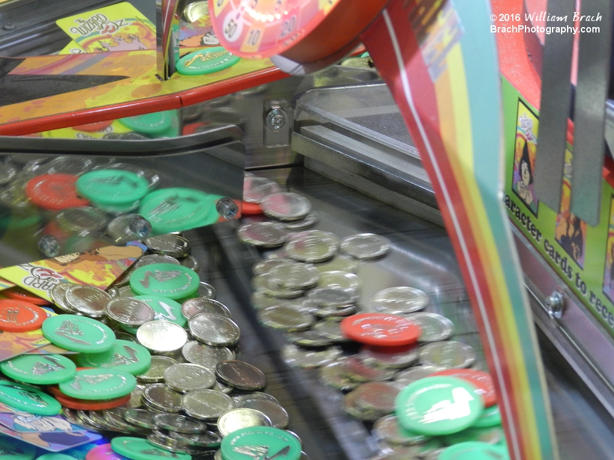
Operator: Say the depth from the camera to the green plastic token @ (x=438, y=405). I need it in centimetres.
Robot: Somewhere near 46.0 centimetres.
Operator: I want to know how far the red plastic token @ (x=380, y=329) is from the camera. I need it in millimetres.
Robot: Roughly 510 millimetres from the viewpoint.
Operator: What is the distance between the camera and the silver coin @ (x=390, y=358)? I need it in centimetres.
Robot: Around 50.2 centimetres.
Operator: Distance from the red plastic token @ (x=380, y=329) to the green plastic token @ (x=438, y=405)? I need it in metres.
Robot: Estimated: 0.061 metres.
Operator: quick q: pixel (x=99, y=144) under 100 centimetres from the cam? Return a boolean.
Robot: True
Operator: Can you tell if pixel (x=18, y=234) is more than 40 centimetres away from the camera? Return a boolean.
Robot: True
